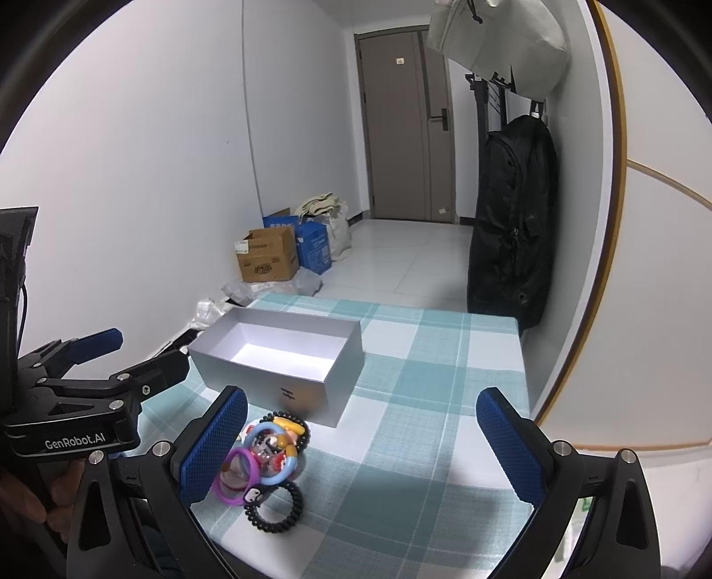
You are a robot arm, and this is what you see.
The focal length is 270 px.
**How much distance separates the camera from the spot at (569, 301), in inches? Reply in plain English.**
The distance between the lens and the spot at (569, 301) is 13.1 inches.

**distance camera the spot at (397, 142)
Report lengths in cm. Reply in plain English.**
The camera sees the spot at (397, 142) at a depth of 217.6 centimetres.

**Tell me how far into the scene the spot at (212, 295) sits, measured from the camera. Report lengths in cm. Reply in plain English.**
The spot at (212, 295) is at a depth of 116.8 centimetres.

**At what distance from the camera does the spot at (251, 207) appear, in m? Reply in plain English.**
The distance between the lens and the spot at (251, 207) is 1.307 metres.

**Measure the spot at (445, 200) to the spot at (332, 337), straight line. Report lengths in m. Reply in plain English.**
In the real scene, the spot at (445, 200) and the spot at (332, 337) are separated by 2.369 metres, point to point.

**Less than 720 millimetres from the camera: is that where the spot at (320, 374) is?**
yes

